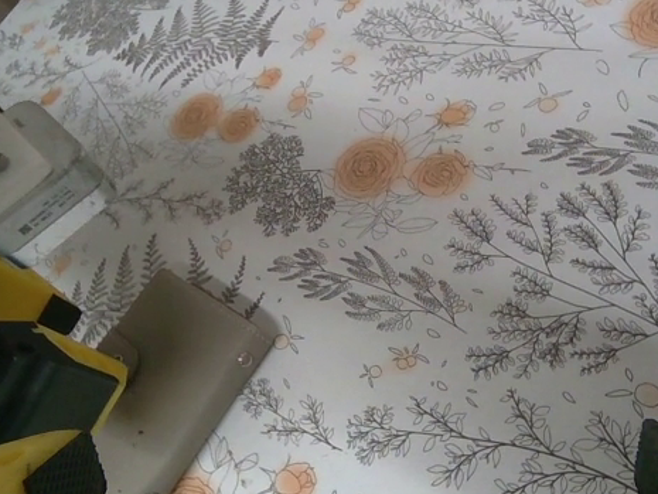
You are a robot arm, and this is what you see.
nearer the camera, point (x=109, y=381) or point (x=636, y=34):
Point (x=109, y=381)
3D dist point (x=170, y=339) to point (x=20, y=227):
0.11 meters
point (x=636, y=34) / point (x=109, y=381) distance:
0.29 meters
